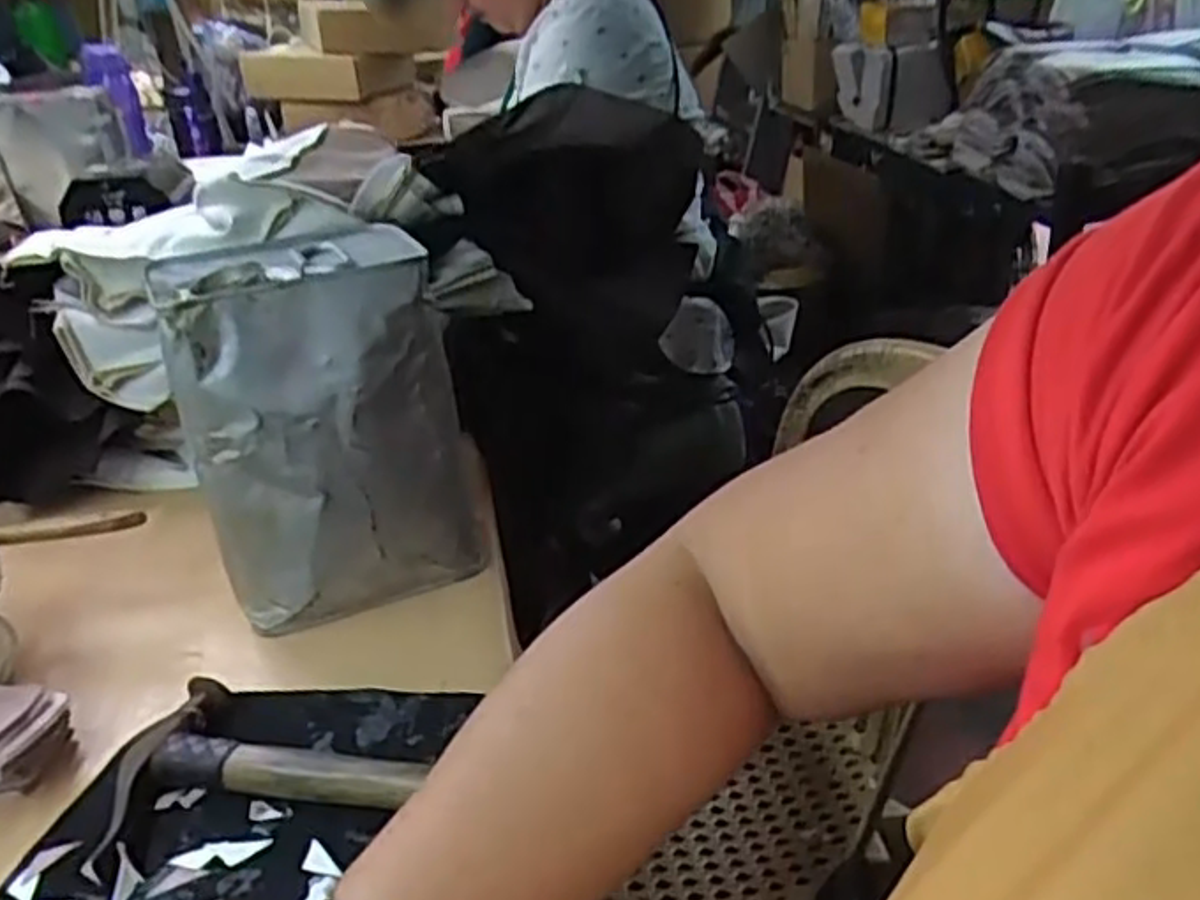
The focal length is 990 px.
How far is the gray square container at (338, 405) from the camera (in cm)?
64.7
